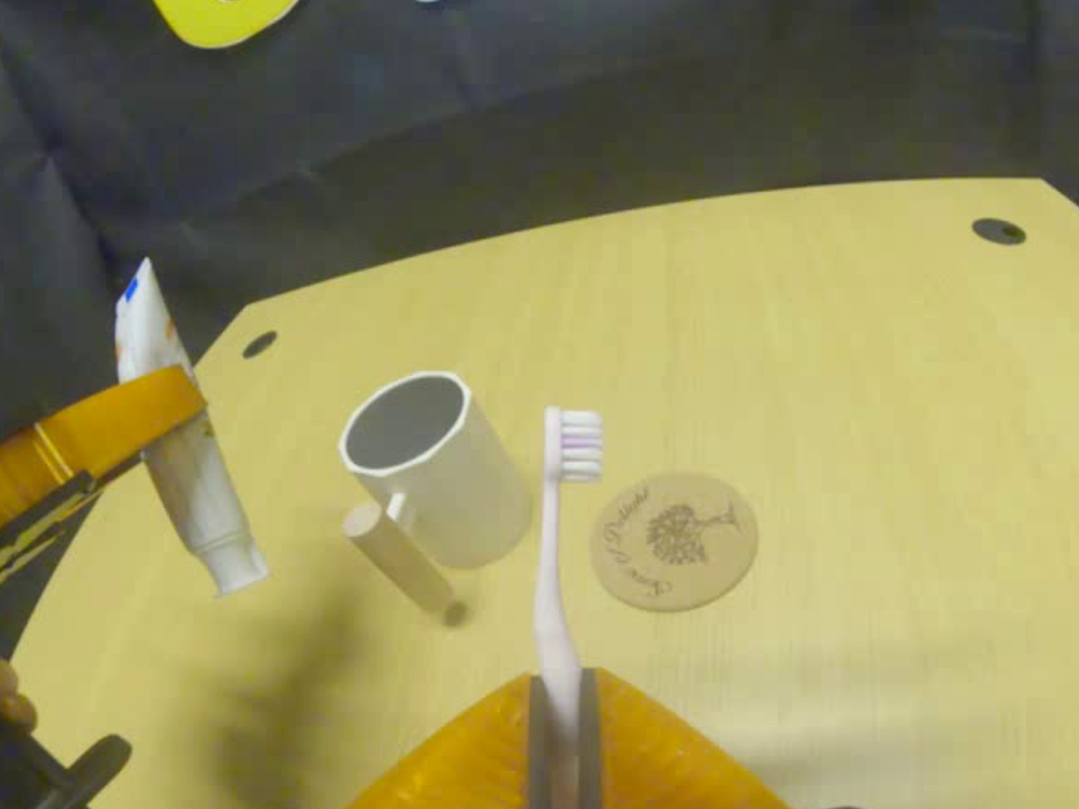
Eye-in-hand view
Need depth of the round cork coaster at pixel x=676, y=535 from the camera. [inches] 10.7 inches
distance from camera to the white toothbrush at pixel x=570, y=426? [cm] 17.1 centimeters
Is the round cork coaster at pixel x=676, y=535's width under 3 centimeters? No
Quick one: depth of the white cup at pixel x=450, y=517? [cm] 26.5 centimeters
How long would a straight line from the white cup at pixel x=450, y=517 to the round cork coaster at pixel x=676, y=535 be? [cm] 10.7 centimeters
